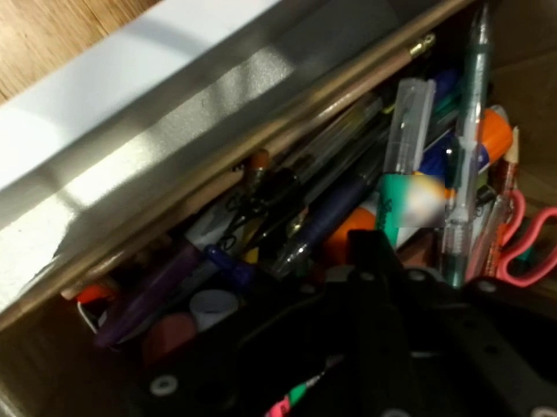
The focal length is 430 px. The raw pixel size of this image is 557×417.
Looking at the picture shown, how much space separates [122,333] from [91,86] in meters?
0.097

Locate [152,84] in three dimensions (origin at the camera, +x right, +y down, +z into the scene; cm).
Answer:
(-3.3, -3.3, 11.3)

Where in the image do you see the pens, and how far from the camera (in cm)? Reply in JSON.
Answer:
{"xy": [334, 212], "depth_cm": 17.5}

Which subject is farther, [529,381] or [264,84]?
[264,84]

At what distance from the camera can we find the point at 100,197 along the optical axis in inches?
8.70

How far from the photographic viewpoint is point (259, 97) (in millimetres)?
235

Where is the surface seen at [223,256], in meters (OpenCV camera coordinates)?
(-0.021, 0.018, 0.162)

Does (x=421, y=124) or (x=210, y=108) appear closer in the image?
(x=421, y=124)

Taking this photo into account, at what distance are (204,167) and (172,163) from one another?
102 millimetres

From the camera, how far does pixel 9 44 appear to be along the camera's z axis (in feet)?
1.701

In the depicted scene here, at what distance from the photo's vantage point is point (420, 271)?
0.128 m

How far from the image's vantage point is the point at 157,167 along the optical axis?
227mm

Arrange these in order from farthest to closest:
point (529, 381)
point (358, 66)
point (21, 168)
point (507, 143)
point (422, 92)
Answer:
point (507, 143) → point (422, 92) → point (358, 66) → point (21, 168) → point (529, 381)

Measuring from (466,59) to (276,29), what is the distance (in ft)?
0.273

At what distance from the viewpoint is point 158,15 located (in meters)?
0.112

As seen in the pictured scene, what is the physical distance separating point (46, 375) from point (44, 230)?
9.8 centimetres

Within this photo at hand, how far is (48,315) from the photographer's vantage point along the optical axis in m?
0.152

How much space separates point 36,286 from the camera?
0.125 metres
